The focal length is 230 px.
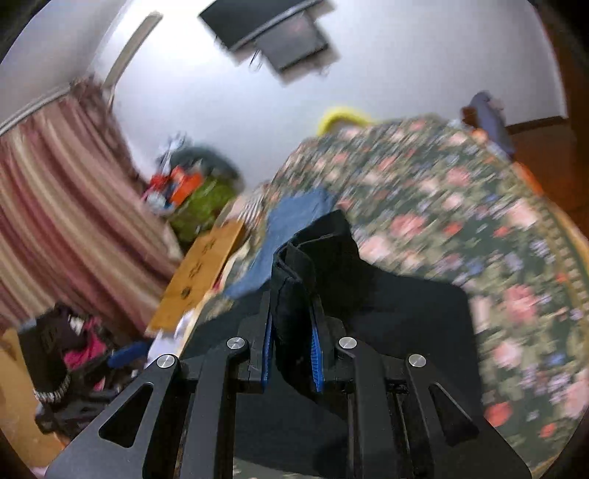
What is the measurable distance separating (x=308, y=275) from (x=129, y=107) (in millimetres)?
2368

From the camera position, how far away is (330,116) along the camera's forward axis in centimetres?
130.5

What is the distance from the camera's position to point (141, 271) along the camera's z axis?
1449 mm

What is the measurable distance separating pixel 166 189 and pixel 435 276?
1.95 meters

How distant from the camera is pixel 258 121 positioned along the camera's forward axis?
143.8 centimetres

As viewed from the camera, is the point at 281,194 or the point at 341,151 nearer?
the point at 341,151

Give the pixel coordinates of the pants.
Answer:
(317,254)

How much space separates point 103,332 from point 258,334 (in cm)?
147.4

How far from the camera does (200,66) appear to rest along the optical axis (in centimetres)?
116.6

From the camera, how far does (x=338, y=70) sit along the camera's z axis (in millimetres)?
1079

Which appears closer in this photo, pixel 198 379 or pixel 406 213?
pixel 198 379

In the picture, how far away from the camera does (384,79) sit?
41.14 inches

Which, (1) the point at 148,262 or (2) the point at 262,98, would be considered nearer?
(2) the point at 262,98

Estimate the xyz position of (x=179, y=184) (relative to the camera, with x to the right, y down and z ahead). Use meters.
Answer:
(-0.798, -0.443, 1.488)

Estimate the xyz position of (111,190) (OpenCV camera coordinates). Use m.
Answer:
(-1.417, -0.436, 1.379)

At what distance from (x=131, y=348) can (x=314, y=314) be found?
0.26 meters

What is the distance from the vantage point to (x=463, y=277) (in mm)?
231

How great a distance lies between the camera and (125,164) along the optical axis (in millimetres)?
1606
